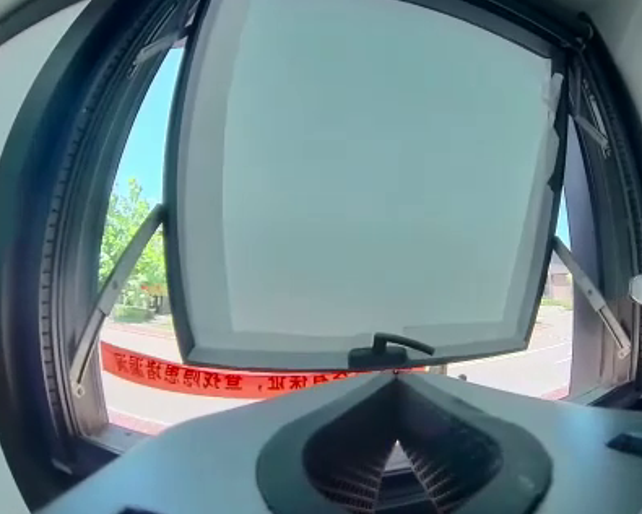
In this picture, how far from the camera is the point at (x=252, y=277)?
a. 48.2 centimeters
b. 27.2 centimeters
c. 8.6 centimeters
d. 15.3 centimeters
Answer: a
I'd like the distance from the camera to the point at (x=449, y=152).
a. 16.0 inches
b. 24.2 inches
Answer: a
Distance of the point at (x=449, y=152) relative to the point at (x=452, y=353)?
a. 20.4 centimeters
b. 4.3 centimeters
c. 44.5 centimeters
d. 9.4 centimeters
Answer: c
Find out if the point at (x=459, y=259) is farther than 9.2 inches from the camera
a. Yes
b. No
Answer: a
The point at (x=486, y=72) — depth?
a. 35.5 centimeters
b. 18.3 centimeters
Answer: a
